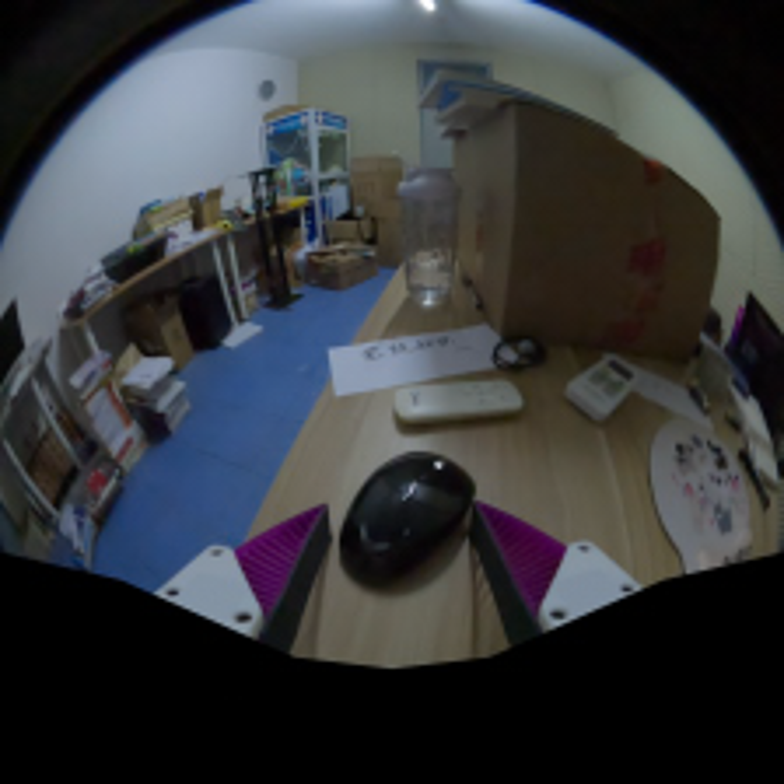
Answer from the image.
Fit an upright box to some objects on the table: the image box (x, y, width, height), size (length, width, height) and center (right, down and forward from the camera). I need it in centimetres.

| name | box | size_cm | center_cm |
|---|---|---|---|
| black computer mouse | [340, 452, 136, 132] | [9.1, 5.8, 4.0] | [0.6, 8.0, 18.1] |

